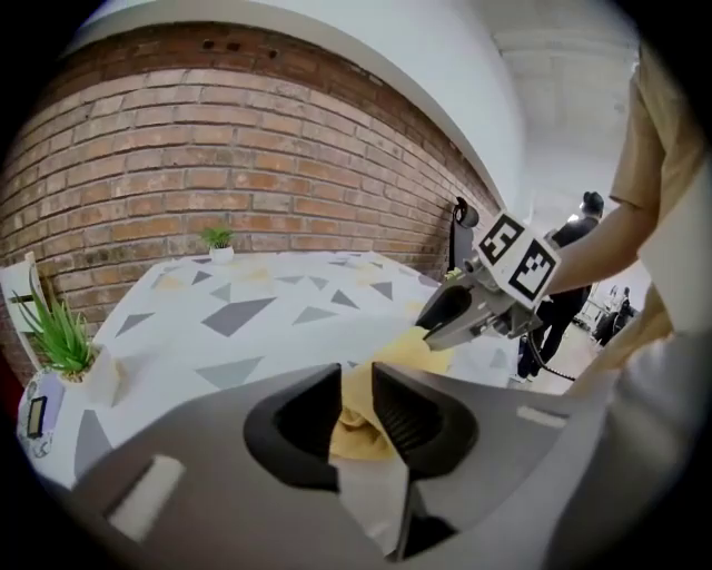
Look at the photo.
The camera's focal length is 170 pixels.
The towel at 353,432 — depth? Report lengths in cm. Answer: 11.3 centimeters
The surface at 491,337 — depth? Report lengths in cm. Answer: 27.1 centimeters
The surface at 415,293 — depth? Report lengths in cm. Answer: 41.0 centimeters
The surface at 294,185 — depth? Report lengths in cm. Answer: 44.1 centimeters
